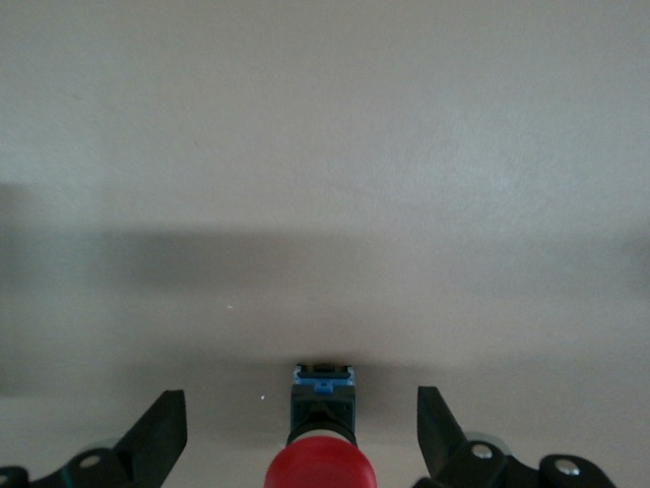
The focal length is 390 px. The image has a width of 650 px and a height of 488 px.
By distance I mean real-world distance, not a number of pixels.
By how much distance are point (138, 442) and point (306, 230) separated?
0.119 meters

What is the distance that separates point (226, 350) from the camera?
20.7 cm

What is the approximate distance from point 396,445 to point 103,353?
0.165 metres

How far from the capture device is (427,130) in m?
0.199

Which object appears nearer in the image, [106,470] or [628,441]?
[106,470]

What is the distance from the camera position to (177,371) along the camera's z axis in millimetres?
208

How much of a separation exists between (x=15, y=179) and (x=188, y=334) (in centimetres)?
11.8

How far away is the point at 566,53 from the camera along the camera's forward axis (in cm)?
19.6

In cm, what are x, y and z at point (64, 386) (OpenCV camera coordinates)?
(-14.1, 7.4, 20.8)

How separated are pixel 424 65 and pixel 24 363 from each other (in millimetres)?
258

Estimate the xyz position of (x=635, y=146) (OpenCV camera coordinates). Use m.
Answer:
(0.158, -0.052, 0.201)

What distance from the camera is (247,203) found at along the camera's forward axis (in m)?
0.201

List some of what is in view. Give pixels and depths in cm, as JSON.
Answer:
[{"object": "red button", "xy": [320, 471], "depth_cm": 13.2}]

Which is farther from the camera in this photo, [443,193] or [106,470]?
[443,193]

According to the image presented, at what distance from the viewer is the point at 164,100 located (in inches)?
7.71

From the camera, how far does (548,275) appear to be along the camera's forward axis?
20.6 centimetres

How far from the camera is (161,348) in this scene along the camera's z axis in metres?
0.207
